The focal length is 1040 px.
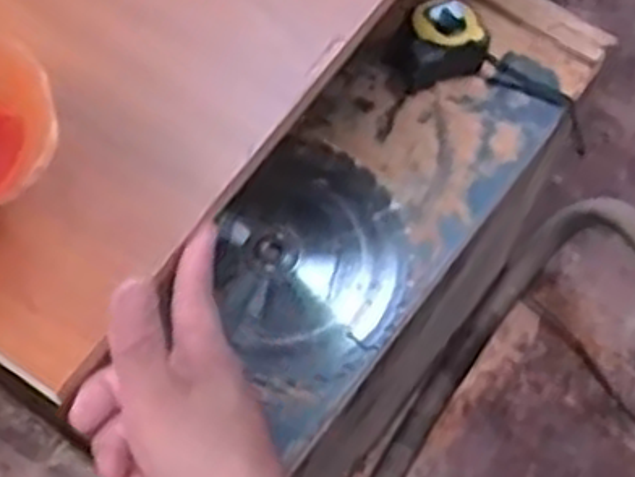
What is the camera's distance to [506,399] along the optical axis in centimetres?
145.2

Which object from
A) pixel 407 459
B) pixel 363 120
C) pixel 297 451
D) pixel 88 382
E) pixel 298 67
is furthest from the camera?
pixel 407 459

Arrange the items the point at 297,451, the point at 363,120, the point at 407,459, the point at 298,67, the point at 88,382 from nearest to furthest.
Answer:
1. the point at 88,382
2. the point at 298,67
3. the point at 297,451
4. the point at 363,120
5. the point at 407,459

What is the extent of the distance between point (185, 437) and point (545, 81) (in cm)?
69.1

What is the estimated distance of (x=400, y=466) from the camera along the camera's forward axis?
1.370m

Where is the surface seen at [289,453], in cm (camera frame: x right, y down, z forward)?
(-2.3, 17.2, 83.9)

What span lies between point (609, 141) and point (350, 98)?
30.83 inches

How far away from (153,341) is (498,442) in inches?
42.40

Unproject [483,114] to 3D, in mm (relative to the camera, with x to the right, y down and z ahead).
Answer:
(157, -117, 985)

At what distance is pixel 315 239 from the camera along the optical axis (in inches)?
36.00

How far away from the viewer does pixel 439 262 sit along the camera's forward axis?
0.915m

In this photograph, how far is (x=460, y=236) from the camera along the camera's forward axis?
932 mm

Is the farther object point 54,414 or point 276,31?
point 276,31

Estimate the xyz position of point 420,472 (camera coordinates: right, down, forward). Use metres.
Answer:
(0.137, 0.313, 1.404)

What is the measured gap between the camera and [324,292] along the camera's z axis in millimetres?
893

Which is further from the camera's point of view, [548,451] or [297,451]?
[548,451]

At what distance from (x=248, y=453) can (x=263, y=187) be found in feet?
1.737

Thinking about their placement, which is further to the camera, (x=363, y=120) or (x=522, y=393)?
(x=522, y=393)

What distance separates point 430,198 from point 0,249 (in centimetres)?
51.5

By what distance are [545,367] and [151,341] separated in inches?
43.98

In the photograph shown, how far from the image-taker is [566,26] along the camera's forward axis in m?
1.042

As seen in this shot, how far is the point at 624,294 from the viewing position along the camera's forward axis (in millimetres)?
1526

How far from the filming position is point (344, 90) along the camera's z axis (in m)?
0.994
